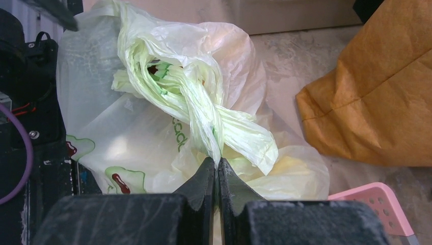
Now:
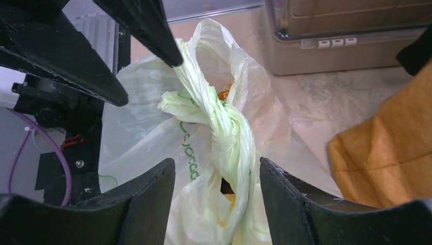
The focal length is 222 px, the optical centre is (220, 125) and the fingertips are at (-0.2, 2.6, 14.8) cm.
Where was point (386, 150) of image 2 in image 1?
[349, 88]
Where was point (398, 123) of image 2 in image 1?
[358, 60]
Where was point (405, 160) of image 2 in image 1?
[365, 93]
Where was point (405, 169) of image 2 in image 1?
[366, 101]
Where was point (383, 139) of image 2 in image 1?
[346, 79]
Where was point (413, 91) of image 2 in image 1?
[371, 26]
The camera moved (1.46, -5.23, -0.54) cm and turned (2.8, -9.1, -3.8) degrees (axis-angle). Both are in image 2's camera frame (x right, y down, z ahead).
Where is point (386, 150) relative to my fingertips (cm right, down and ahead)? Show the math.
Same point in image 1: (349, 88)
Lens distortion: small
With the camera's turn undone = (349, 88) rotated by (-2.8, 9.1, 3.8) degrees = (403, 106)
Shift in y = 106 − 150 = -44 px
Pixels from centre = 106 − 125 = -19 px
Depth = (focal length × move down − pixels from centre × move ahead) ÷ shift = (222 × (-5.23) − (-19) × (-0.54)) ÷ (-44) = (-1161.06 − 10.26) ÷ (-44) = -1171.32 ÷ (-44) = 26.6 cm
Right of the camera ≈ 20.3 cm
Down from the camera ≈ 3.1 cm
Offset = (right, down, depth) − fingertips = (20.3, 3.1, 26.6) − (-0.2, 2.6, 14.8) = (20.5, 0.5, 11.8) cm
Would the fingertips close on that exact spot? no
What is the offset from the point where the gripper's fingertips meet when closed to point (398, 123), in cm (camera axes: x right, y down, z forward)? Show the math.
Same point in image 1: (358, 60)
Lens distortion: small
With the camera's turn undone = (358, 60) rotated by (-2.8, 9.1, 3.8) degrees = (415, 76)
Shift in y = 76 − 123 = -47 px
Pixels from centre = 76 − 125 = -49 px
Depth = (focal length × move down − pixels from centre × move ahead) ÷ shift = (222 × (-5.23) − (-49) × (-0.54)) ÷ (-47) = (-1161.06 − 26.46) ÷ (-47) = -1187.52 ÷ (-47) = 25.3 cm
Right of the camera ≈ 20.6 cm
Down from the camera ≈ -0.2 cm
Offset = (right, down, depth) − fingertips = (20.6, -0.2, 25.3) − (-0.2, 2.6, 14.8) = (20.8, -2.8, 10.5) cm
Would the fingertips close on that exact spot? no
